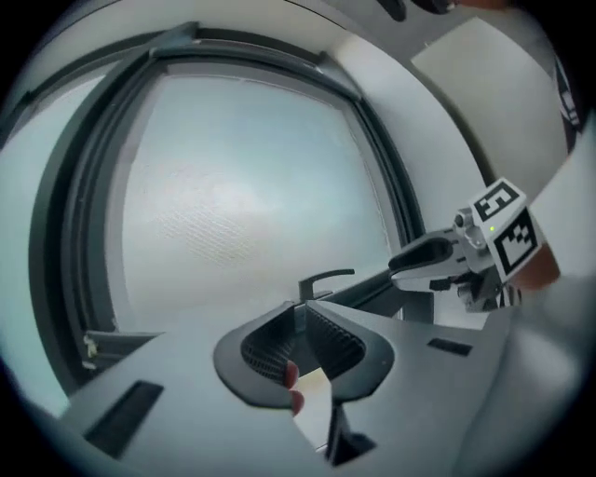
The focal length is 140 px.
Depth to point <242, 295>, please.
Options: 1040 millimeters | 636 millimeters | 388 millimeters | 237 millimeters
237 millimeters
Between point <255, 156> and point <247, 303>, which is nearer the lens?
Options: point <255, 156> | point <247, 303>
point <247, 303>
Compute the depth of point <421, 175> in camera coordinates.
Options: 391 millimeters | 810 millimeters | 271 millimeters | 562 millimeters
391 millimeters
What's the length of the vector from point <421, 175> to point <327, 263>?
Options: 220 millimeters | 476 millimeters
476 millimeters
Please tell me the depth of point <297, 138> as seen from the camera.
Options: 213 millimeters | 370 millimeters | 644 millimeters | 123 millimeters
370 millimeters
What's farther from the viewpoint: point <174, 211> or point <327, 263>?
Options: point <327, 263> | point <174, 211>
point <327, 263>
How far off is point <297, 138> from point <247, 303>?
Options: 448 millimeters | 1019 millimeters | 1536 millimeters | 675 millimeters
448 millimeters
